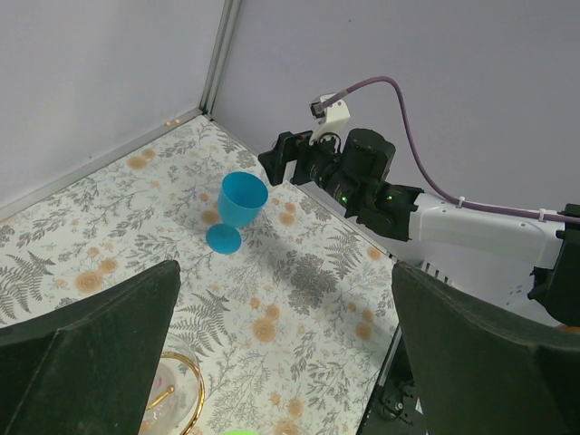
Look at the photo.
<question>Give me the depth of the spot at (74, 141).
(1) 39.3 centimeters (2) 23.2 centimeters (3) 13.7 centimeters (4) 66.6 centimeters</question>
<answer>4</answer>
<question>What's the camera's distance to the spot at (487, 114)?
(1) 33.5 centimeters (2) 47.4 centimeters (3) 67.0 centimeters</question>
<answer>3</answer>
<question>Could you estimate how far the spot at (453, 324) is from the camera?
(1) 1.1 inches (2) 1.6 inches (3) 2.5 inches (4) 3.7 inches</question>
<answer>4</answer>
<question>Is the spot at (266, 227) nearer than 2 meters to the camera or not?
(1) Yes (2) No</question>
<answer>1</answer>
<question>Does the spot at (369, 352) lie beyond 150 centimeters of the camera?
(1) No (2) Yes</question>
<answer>1</answer>
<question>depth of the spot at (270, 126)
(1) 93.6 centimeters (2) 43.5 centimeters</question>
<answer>1</answer>
